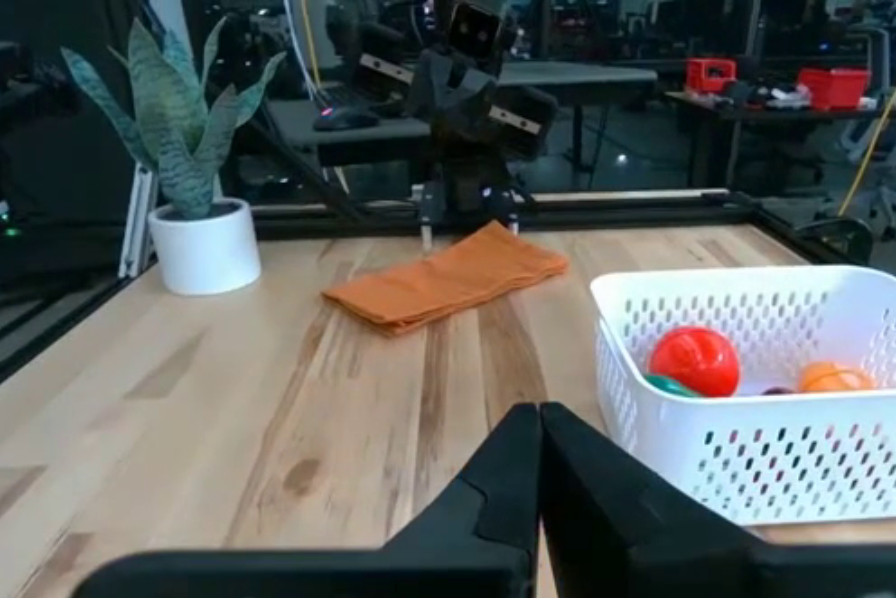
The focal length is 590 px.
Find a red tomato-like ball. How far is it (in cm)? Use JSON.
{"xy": [692, 358], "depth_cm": 36.4}
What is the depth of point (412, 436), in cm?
36.8
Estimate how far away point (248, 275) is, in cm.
59.8
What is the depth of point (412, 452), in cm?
35.6
